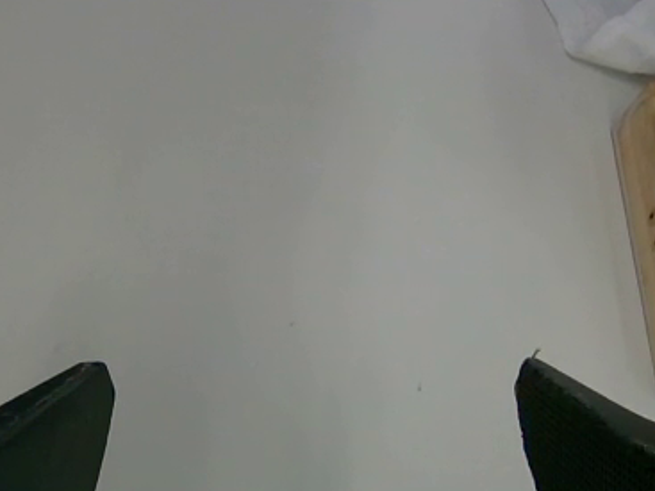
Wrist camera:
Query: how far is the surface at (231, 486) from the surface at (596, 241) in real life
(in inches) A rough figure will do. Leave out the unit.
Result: 12
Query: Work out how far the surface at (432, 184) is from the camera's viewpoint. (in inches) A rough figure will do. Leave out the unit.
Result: 20
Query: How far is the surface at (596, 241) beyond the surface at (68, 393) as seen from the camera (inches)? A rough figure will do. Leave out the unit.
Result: 15
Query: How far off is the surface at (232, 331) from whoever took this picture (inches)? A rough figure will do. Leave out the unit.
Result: 16
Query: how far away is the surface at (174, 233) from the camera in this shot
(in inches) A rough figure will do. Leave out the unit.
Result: 17
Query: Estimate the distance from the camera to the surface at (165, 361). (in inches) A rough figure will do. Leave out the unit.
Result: 15
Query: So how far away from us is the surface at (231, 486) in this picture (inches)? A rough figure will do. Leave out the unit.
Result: 14
